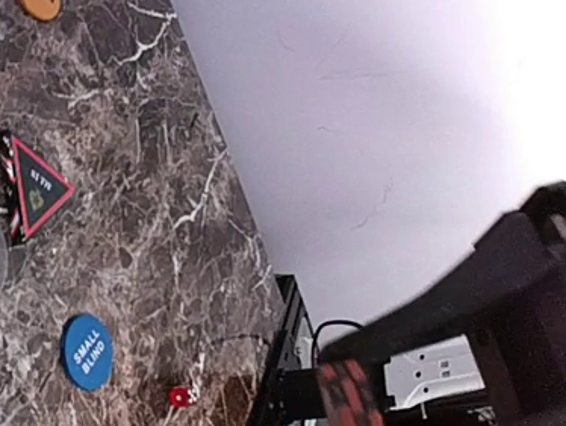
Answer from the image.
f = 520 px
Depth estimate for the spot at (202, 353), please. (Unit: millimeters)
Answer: I'd say 457 millimeters.
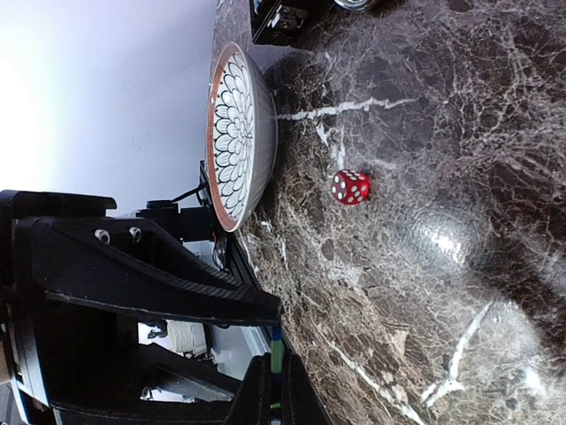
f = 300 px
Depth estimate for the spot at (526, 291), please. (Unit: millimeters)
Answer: I'd say 82 millimeters.
